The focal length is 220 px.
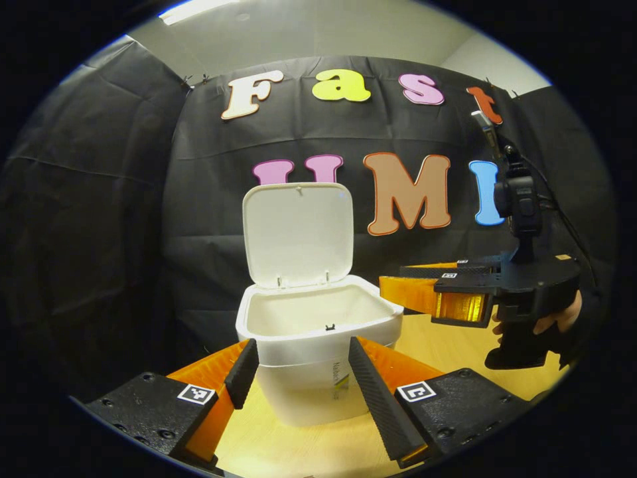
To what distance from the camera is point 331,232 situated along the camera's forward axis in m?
0.369

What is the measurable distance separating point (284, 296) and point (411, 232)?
1.628ft

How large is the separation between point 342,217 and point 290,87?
2.370ft

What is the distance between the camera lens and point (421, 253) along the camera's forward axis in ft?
2.182

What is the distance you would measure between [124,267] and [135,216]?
0.206m

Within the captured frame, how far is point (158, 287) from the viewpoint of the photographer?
24.55 inches

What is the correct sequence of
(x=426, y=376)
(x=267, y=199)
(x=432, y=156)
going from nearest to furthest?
(x=426, y=376)
(x=267, y=199)
(x=432, y=156)

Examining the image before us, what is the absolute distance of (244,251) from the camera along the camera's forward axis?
71.7 centimetres

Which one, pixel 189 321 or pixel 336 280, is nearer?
pixel 336 280

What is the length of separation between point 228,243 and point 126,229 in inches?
15.29

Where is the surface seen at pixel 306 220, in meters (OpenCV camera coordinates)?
(-0.019, -0.035, 0.354)

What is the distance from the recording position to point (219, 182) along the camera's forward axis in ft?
2.312

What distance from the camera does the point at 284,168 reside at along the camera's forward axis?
671mm

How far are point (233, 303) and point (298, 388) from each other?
2.035 feet

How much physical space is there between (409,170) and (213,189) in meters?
0.707

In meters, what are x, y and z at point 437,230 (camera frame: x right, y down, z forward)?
(0.413, -0.033, 0.642)

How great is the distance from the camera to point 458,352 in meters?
0.373

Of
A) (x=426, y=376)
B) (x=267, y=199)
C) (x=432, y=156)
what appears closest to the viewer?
(x=426, y=376)

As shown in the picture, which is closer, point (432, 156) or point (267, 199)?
point (267, 199)

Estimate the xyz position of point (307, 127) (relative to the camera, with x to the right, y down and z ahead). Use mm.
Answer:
(-32, -447, 646)

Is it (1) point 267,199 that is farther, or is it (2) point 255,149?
(2) point 255,149

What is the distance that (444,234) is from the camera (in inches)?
25.14

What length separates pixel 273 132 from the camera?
66.0 centimetres
